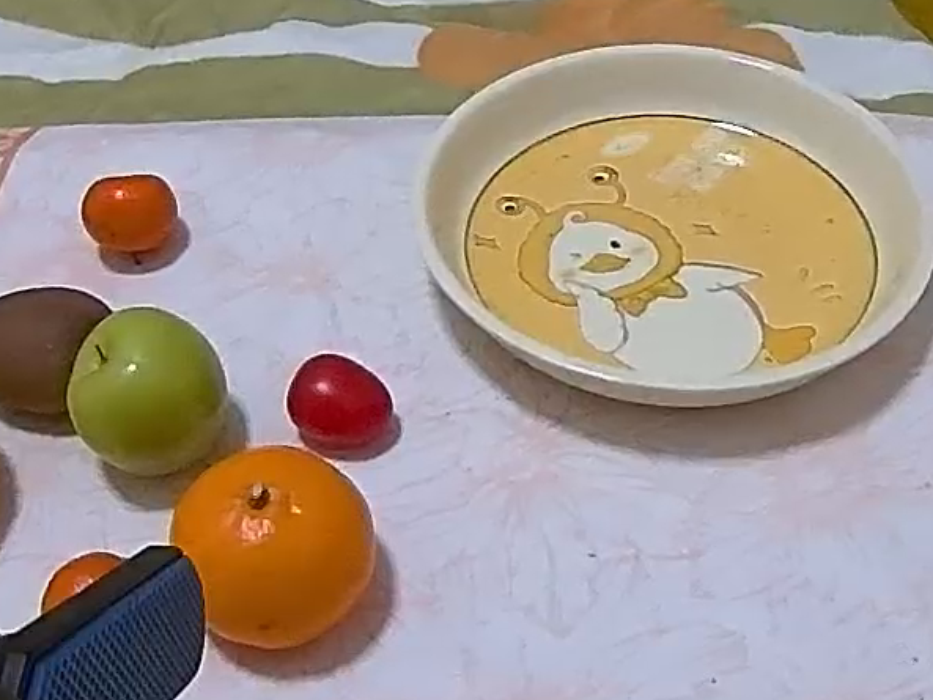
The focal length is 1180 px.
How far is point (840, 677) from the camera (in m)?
0.334
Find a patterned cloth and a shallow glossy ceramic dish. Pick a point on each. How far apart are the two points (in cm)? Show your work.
Patterned cloth: at (633, 667), depth ≈ 33.7 cm
Shallow glossy ceramic dish: at (900, 195), depth ≈ 45.0 cm
Offset across the image ≈ 18.7 cm
Depth offset = 45.0 - 33.7 = 11.3 cm
Straight-line distance = √(offset across the image² + depth offset²) = √(18.7² + 11.3²) = 21.8 cm
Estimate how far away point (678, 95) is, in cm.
51.5
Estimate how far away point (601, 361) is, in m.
0.417
